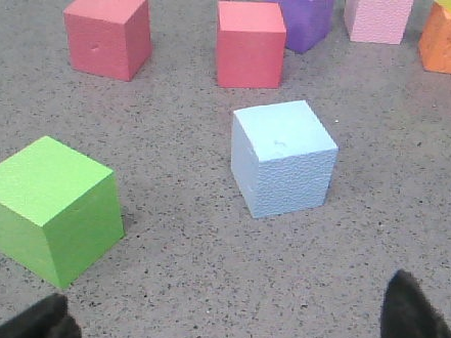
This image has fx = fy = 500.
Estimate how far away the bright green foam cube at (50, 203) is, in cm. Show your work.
True span ≈ 8.4 cm
Endpoints: (9, 158), (98, 257)
Span in pixels = √((98 − 9)² + (257 − 158)²) = 133 px
Distance from the camera = focal length × true span / span in pixels = 500 × 8.4 / 133 = 31.6 cm
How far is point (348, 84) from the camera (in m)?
0.526
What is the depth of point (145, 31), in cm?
50.9
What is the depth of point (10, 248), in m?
0.330
